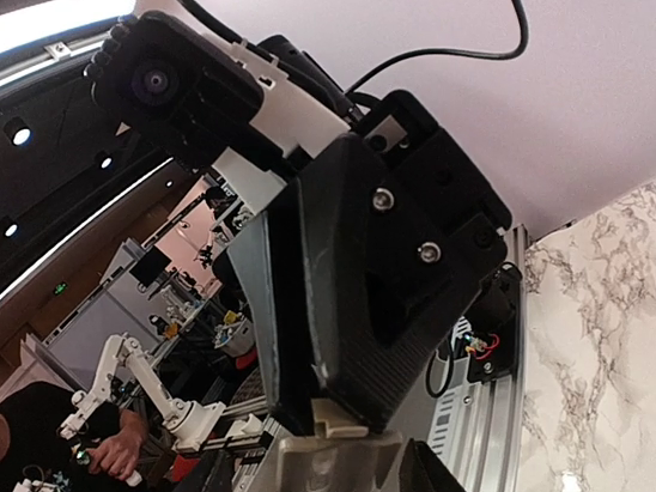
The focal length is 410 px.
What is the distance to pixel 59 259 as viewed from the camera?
3.358 m

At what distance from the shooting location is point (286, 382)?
0.250ft

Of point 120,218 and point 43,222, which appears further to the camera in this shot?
point 120,218

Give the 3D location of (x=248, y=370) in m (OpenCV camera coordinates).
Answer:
(-0.477, 0.750, 2.379)

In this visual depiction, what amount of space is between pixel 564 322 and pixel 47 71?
76.5 cm

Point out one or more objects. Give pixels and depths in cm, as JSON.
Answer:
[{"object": "small flat grey cover plate", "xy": [339, 491], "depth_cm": 7.4}]

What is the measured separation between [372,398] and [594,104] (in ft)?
2.046

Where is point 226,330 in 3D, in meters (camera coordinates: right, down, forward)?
(-0.611, 0.514, 2.411)

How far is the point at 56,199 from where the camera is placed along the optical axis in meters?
3.393

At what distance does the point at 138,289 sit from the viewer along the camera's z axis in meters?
3.280

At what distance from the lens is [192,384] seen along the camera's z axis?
283.5 cm

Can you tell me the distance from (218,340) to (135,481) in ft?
5.596

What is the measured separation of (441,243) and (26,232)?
412.3 centimetres

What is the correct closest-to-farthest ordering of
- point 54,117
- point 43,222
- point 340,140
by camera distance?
point 340,140 < point 54,117 < point 43,222

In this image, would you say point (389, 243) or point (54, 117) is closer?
point (389, 243)

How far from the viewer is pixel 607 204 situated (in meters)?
0.562

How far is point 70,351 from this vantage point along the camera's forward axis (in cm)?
278.7

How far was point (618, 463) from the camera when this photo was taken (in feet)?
0.834
